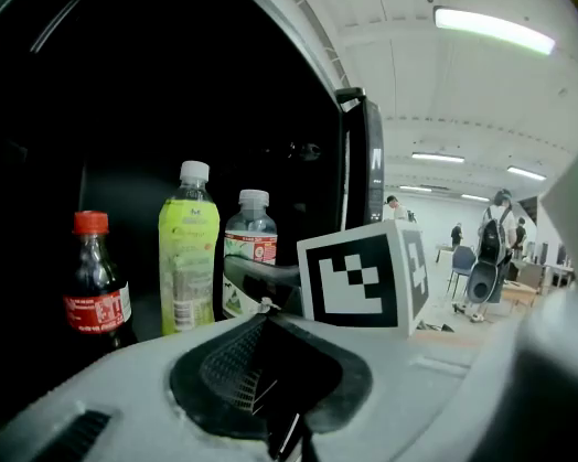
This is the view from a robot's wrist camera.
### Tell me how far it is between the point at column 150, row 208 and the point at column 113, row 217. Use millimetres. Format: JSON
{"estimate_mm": 74}

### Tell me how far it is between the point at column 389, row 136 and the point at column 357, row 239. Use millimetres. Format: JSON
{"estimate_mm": 4296}

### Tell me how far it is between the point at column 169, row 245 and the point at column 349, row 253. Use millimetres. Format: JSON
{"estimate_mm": 168}

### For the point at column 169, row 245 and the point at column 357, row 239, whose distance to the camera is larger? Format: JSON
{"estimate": "point at column 169, row 245"}

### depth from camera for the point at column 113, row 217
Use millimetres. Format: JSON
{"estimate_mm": 205}

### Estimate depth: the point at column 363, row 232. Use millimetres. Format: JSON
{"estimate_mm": 93}

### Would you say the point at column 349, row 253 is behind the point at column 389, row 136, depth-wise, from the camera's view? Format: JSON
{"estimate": false}

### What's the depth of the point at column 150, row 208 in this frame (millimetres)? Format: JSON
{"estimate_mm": 261}

